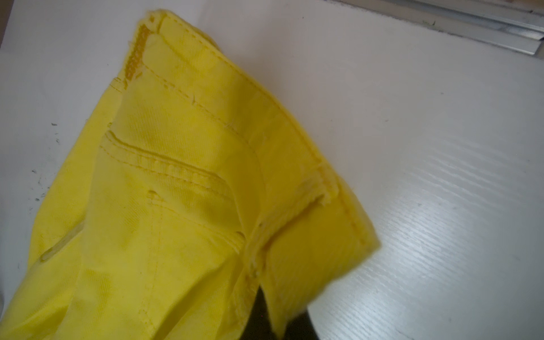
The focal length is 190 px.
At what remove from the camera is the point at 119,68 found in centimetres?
21.2

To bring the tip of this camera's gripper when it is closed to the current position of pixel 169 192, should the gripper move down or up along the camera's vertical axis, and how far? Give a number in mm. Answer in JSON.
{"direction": "up", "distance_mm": 30}

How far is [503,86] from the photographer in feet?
0.370

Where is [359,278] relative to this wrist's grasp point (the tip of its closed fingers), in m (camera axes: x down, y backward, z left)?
(0.022, -0.036, -0.057)

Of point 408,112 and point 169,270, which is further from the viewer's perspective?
point 169,270

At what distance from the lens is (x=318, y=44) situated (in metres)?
0.146

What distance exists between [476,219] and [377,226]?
54 millimetres

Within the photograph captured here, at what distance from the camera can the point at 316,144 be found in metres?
0.142

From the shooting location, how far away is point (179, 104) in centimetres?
15.5

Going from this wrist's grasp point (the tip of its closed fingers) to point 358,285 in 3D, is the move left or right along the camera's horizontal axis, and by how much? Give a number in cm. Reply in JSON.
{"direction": "right", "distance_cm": 5.6}

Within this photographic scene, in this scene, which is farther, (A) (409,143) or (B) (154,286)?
(B) (154,286)

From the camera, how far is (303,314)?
0.205 ft

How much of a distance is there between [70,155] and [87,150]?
0.83 inches

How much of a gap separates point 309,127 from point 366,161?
1.82 inches

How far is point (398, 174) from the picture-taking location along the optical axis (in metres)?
0.127

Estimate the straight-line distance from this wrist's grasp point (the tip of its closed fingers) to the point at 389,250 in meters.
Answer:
0.081

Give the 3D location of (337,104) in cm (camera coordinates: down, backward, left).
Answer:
(-4.1, -14.0, -4.4)

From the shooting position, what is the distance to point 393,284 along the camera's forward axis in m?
0.125

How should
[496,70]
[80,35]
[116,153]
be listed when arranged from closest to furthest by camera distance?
[496,70], [116,153], [80,35]

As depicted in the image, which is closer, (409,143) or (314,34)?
(409,143)

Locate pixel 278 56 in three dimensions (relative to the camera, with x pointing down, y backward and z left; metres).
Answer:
(-0.082, -0.155, -0.001)

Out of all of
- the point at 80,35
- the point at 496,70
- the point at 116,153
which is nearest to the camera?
the point at 496,70

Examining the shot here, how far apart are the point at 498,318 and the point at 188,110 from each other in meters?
0.238

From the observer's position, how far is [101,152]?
162 mm

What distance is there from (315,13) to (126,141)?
0.579ft

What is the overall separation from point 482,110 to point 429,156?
38 mm

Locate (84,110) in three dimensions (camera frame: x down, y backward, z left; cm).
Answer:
(-6.1, -22.8, 23.3)
